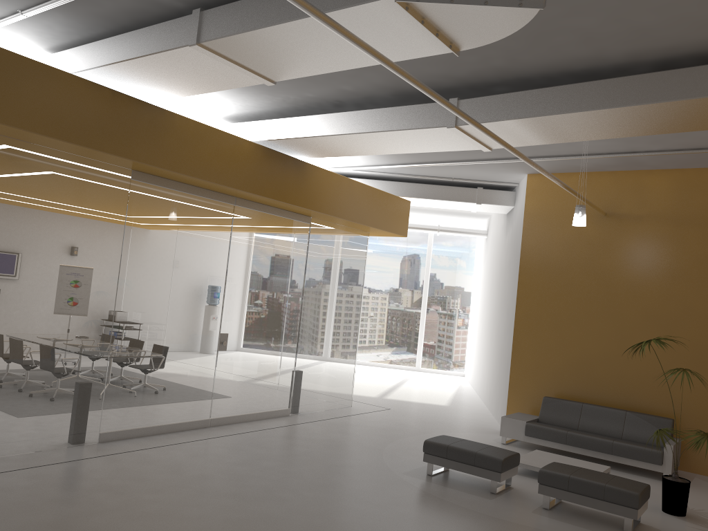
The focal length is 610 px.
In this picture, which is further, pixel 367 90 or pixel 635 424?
pixel 635 424

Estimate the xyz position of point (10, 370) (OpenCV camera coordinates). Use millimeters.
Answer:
(-3580, 1097, 6381)

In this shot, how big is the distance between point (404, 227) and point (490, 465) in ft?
18.6

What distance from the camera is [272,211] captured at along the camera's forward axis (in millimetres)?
9444

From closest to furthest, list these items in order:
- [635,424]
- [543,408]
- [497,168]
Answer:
1. [635,424]
2. [543,408]
3. [497,168]

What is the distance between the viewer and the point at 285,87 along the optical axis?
7.54 meters

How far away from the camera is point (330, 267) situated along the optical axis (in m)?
10.7

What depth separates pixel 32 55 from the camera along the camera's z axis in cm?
714

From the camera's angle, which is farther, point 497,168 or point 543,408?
point 497,168

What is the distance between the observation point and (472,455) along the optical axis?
6985mm

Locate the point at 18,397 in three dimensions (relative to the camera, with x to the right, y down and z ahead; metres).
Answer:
(-3.54, 1.40, 6.46)

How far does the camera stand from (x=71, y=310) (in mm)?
6892

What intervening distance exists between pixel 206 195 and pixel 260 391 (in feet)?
10.3

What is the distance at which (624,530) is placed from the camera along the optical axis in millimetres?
6031

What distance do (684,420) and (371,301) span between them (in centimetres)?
1093

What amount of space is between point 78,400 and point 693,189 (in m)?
8.99

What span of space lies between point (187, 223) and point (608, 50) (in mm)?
5397

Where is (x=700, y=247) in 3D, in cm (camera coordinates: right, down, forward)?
(515, -26, 913)

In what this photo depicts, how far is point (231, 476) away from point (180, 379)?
6.90ft

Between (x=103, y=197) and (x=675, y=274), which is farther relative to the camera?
(x=675, y=274)

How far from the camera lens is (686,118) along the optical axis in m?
5.93

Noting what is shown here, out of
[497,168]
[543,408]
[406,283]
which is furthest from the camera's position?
[406,283]

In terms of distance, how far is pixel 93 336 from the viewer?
7126mm
